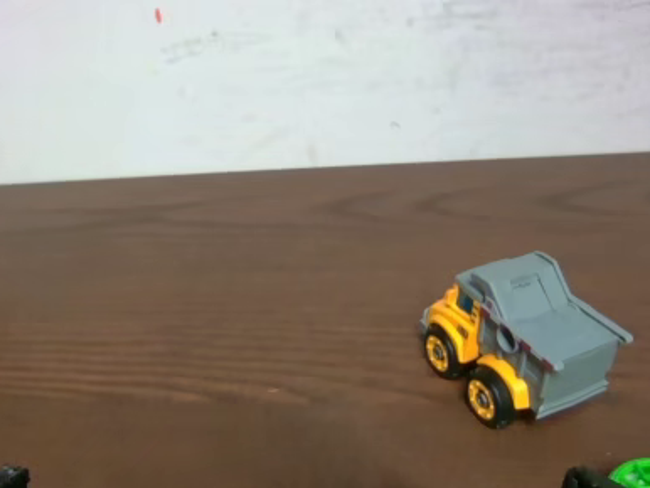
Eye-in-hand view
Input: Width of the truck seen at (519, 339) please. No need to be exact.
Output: Somewhere near 0.09 metres.
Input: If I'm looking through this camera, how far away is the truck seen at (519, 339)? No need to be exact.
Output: Approximately 0.27 metres.
